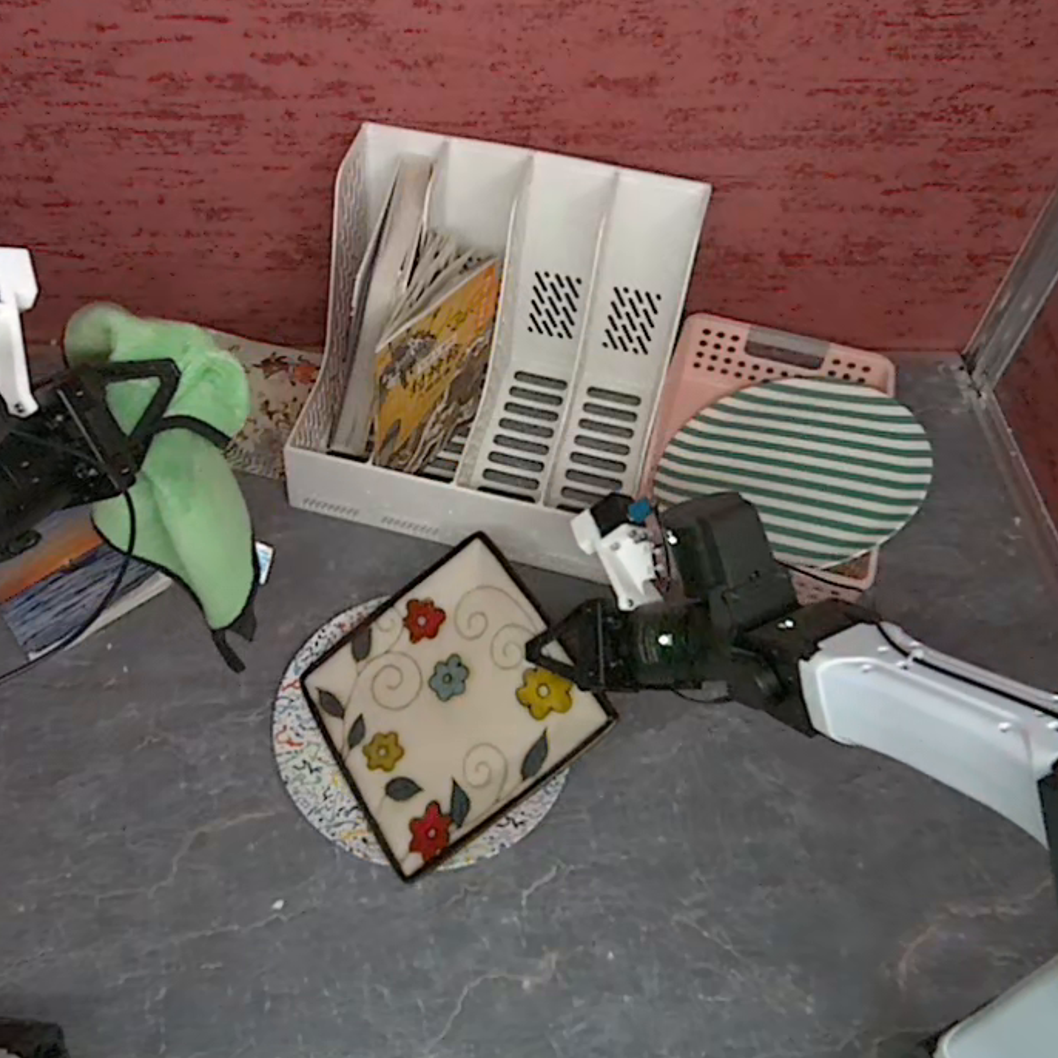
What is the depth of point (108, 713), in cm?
96.3
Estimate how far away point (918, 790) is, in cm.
92.4
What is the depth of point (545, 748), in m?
0.847
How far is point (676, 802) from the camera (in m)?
0.915
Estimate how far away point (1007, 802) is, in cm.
53.3
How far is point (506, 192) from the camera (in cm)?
104.7
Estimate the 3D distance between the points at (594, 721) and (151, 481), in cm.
39.1
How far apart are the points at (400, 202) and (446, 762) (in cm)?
49.3
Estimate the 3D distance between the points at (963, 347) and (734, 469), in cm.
37.7
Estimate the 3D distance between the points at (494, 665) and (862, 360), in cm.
52.5
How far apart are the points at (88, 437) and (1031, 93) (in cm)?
92.1
